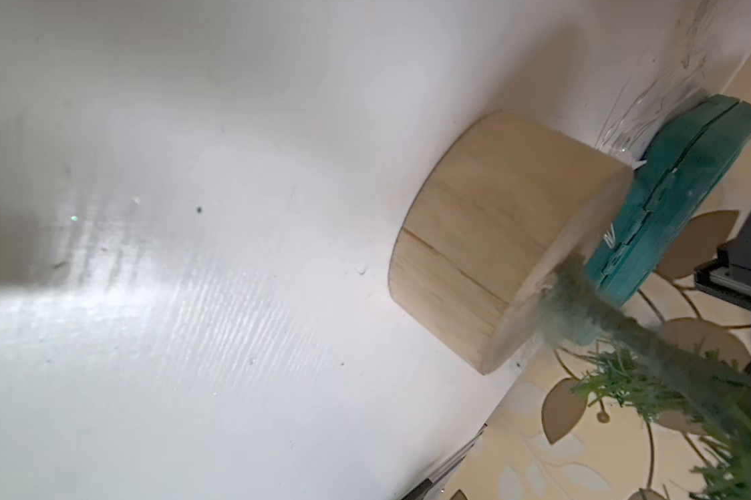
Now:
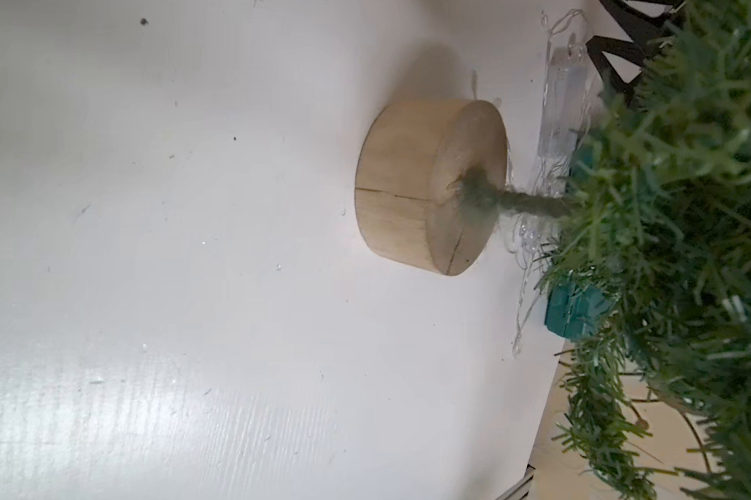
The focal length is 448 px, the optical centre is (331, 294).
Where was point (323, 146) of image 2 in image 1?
[372, 184]
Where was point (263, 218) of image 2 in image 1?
[256, 302]
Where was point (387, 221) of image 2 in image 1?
[435, 296]
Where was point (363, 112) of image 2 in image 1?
[445, 126]
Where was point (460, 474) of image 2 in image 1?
[421, 456]
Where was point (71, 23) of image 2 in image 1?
out of view
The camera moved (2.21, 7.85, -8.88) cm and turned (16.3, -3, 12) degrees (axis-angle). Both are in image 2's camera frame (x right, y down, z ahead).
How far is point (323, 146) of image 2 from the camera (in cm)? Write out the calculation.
In image 1: (372, 184)
Lens distortion: small, but non-square pixels can throw off triangulation
Depth ≈ 23.6 cm
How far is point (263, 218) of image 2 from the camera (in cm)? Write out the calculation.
In image 1: (256, 302)
Lens distortion: small
Without the rotation = (256, 302) rotated by (-16.3, 3, -12) degrees = (294, 446)
Shift in y = 446 - 218 = 228 px
Pixels from centre = 446 - 294 = 152 px
Depth = (focal length · move down - pixels from centre · move ahead) / shift = (448 · 7.85 - 152 · (-8.88)) / 228 = (3516.8 - (-1349.76)) / 228 = 4866.56 / 228 = 21.3 cm
